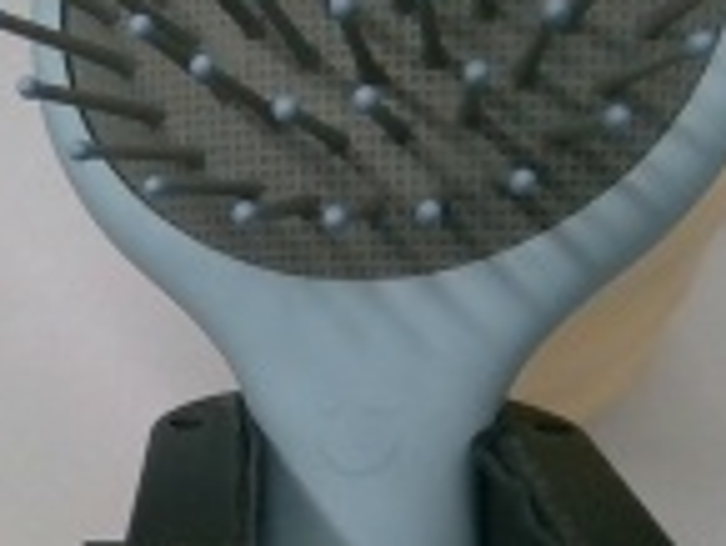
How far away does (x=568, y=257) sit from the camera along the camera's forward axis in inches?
3.32

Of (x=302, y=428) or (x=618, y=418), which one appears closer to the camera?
(x=302, y=428)

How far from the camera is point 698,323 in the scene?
30.8 centimetres

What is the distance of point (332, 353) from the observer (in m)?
0.08

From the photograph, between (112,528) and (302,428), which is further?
(112,528)

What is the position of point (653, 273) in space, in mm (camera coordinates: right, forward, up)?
(59, 233, -1)

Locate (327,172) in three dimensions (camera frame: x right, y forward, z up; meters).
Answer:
(-0.003, 0.084, 0.007)

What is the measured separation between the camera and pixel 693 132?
85 millimetres

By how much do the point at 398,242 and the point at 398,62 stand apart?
13 millimetres

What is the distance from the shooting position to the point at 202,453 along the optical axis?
0.271 ft

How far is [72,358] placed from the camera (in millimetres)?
302

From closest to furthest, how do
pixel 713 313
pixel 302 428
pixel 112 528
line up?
pixel 302 428 → pixel 112 528 → pixel 713 313

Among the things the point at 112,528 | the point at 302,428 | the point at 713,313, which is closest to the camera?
the point at 302,428

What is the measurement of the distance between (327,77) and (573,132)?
1.9 centimetres

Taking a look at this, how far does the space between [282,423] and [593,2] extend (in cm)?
3.8

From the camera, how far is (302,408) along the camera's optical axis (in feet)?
0.27

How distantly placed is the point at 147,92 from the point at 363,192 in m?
0.02

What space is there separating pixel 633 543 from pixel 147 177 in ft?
0.15

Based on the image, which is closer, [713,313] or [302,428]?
[302,428]

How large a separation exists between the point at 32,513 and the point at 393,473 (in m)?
0.22

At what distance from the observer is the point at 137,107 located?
3.40 inches

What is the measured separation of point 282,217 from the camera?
8.4 cm

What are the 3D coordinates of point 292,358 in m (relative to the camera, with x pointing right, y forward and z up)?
(-0.005, 0.082, -0.007)
